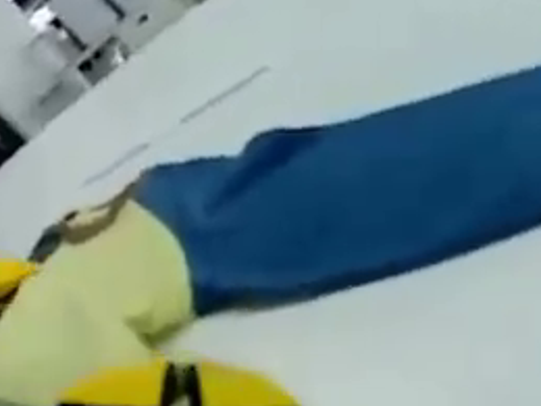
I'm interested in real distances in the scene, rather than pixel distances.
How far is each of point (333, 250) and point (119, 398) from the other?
0.151 m

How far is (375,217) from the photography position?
221 millimetres

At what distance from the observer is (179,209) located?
0.334 m

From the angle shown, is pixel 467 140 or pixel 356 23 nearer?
pixel 467 140

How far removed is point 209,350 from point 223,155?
0.616ft

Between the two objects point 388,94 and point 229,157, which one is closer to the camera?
point 388,94

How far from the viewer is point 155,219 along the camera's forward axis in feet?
1.122

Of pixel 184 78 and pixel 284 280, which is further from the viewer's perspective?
pixel 184 78

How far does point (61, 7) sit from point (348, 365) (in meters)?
2.598

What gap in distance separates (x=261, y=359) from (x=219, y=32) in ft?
1.890

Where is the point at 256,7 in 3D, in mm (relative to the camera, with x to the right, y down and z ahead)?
(-12, -300, 629)

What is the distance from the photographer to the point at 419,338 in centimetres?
16.0

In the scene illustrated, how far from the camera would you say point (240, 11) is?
67.3 cm

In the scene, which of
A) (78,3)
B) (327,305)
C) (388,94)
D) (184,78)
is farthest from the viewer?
(78,3)

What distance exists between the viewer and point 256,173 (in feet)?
1.008

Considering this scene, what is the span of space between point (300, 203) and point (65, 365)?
6.86 inches

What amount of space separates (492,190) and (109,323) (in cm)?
22.7

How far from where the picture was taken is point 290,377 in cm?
18.4

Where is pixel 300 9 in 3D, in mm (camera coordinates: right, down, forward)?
(45, -235, 503)

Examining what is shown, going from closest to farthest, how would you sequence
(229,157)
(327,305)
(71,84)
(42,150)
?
(327,305)
(229,157)
(42,150)
(71,84)

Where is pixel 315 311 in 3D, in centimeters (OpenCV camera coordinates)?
(2.2, 5.1, 20.3)

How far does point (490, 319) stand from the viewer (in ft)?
0.475

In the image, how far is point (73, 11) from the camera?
215.5 cm
